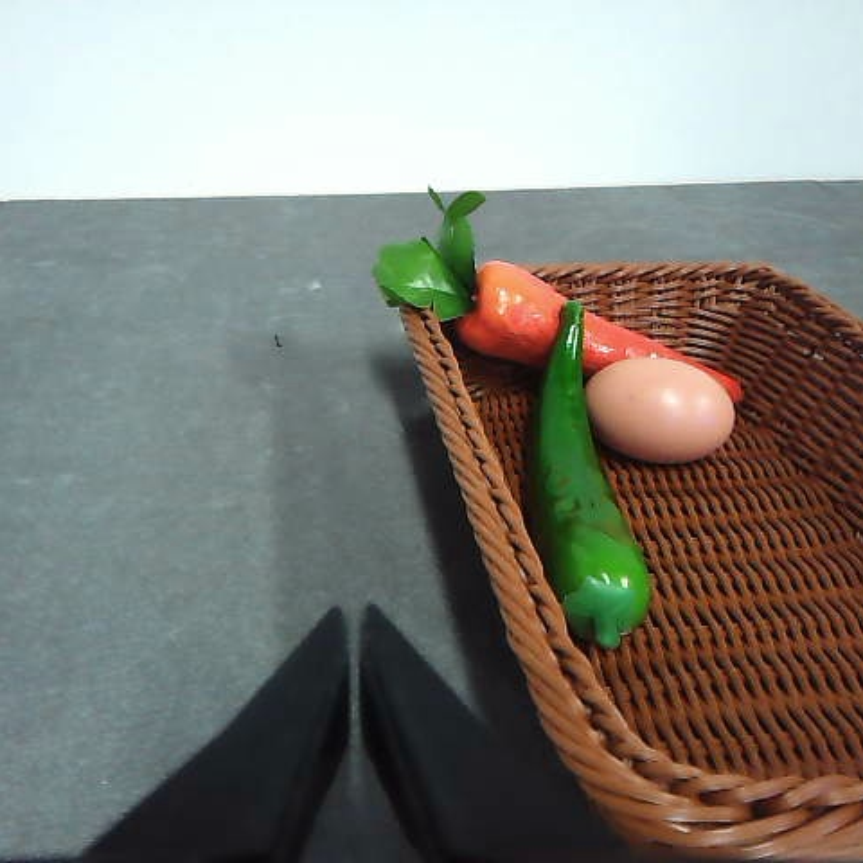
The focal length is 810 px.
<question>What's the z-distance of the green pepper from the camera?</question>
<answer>Roughly 10.6in from the viewpoint.</answer>
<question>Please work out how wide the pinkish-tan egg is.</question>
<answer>roughly 2.3in</answer>
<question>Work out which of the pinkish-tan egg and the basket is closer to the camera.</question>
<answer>The basket is nearer the lens.</answer>
